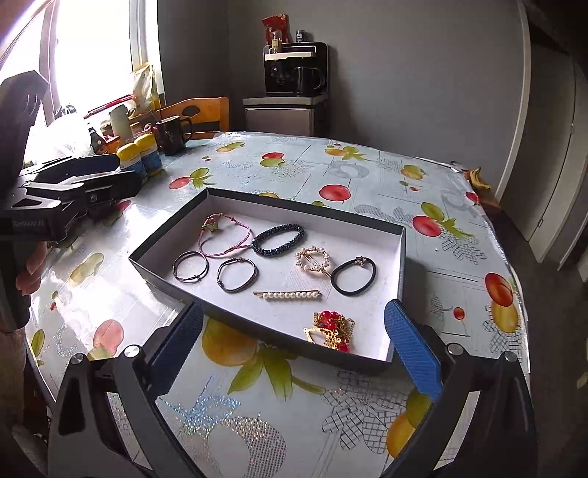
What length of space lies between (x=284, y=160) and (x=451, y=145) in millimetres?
1228

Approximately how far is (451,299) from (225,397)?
0.260 metres

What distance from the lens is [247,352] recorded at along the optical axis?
18.8 centimetres

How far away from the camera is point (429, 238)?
11.41 inches

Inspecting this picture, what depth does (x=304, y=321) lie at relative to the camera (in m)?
0.208

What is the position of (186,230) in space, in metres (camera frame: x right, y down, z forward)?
(-0.155, -0.016, 0.309)

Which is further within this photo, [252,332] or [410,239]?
[410,239]

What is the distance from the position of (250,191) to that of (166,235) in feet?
0.574

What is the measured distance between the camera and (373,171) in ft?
1.484

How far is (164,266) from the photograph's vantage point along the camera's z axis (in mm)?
264

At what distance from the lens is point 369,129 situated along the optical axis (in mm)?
1231

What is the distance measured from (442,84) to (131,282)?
5.140 feet

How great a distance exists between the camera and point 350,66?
1005 mm

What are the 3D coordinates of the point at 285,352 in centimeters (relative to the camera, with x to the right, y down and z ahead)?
(-0.6, 10.0, 18.7)

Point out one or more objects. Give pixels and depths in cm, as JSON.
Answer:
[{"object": "lengthwise tray", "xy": [401, 254], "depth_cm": 23.1}]

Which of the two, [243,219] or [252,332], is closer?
[252,332]

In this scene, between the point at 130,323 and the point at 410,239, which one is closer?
the point at 130,323

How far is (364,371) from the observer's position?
16.1cm
